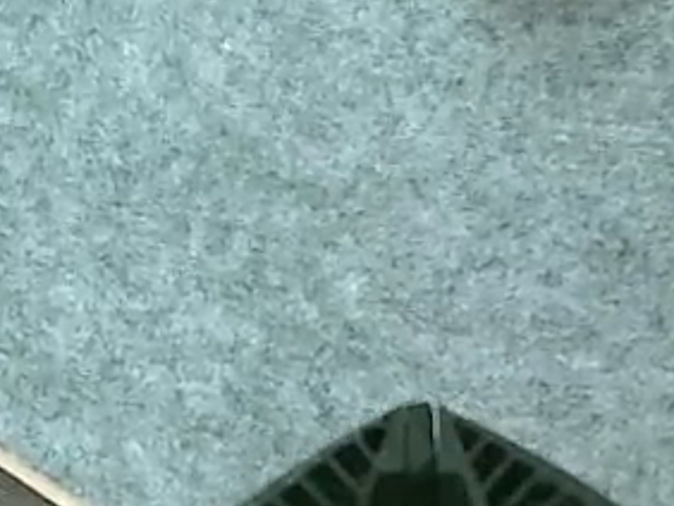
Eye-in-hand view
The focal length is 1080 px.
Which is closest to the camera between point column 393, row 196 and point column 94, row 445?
point column 393, row 196

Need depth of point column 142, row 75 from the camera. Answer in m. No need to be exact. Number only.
0.27

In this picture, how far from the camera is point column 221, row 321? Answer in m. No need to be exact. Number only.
0.27

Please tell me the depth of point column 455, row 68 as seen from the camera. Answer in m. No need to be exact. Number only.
0.23

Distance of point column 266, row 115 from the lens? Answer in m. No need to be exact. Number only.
0.26

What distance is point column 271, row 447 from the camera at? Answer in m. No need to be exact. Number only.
0.26

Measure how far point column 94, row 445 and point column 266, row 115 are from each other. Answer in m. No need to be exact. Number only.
0.10

